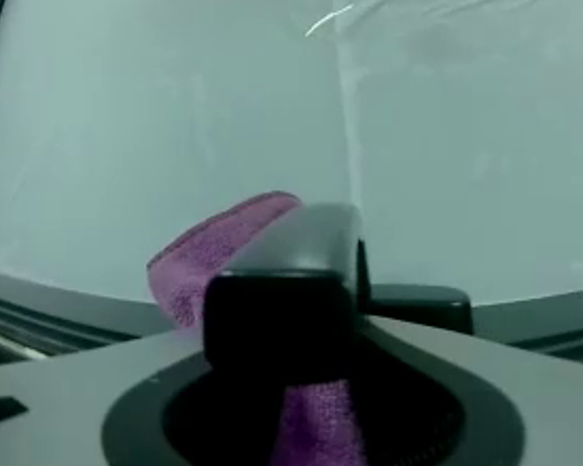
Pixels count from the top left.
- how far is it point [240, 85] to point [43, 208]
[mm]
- 201 millimetres.
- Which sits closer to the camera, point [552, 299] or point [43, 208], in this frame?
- Point [552, 299].
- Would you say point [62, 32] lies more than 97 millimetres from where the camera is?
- Yes.
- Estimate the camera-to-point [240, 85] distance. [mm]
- 196 millimetres.
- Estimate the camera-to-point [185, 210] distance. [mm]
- 212 millimetres.
